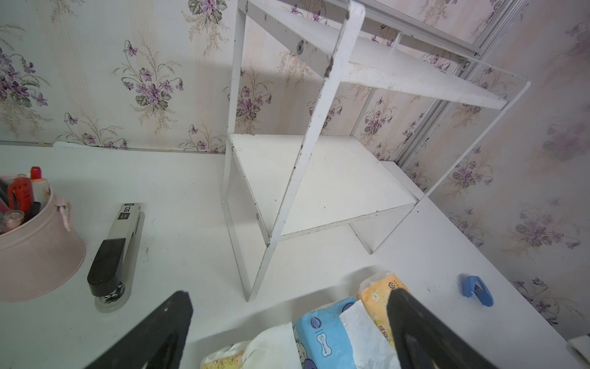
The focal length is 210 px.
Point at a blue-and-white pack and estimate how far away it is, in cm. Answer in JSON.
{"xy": [322, 340], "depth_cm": 26.5}
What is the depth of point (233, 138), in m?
0.340
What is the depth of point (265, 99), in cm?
54.8
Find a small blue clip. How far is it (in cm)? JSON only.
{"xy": [472, 285], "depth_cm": 45.6}
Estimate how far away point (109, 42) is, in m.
0.372
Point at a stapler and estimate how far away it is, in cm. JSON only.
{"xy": [111, 272], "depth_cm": 25.4}
